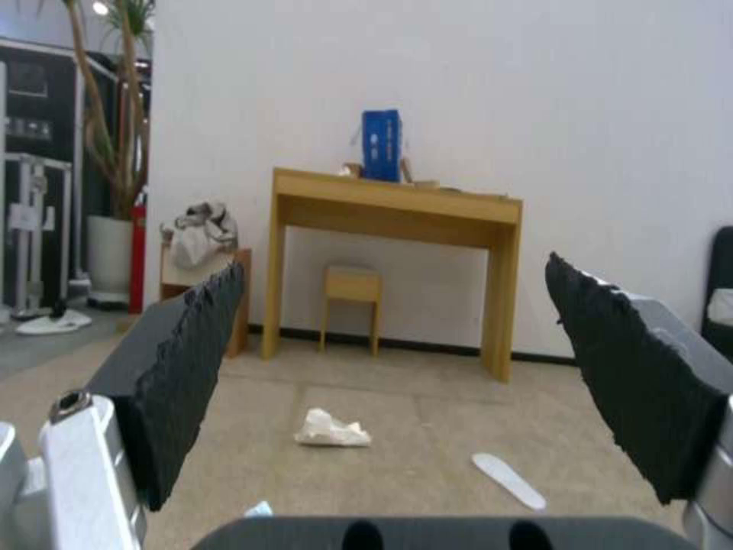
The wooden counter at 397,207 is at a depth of 208.6 cm.
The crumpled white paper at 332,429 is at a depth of 126.4 cm.
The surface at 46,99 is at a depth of 264.1 cm.
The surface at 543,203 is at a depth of 250.8 cm.
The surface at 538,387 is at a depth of 209.3 cm.
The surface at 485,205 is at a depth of 210.0 cm.
